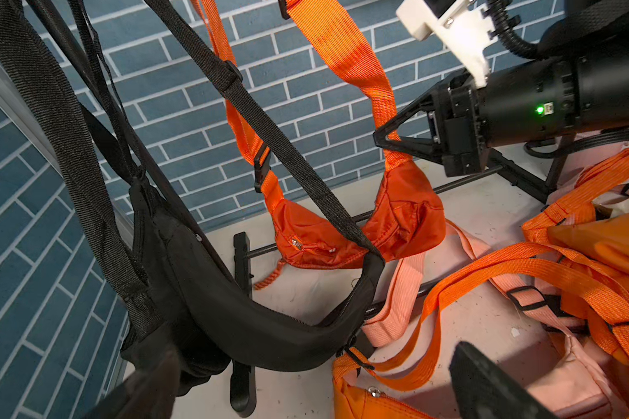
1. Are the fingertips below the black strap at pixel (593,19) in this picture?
yes
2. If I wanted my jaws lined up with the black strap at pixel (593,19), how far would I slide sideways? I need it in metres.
0.149 metres right
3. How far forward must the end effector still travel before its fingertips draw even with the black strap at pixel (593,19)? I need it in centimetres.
10.9 centimetres
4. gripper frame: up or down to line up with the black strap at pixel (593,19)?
up
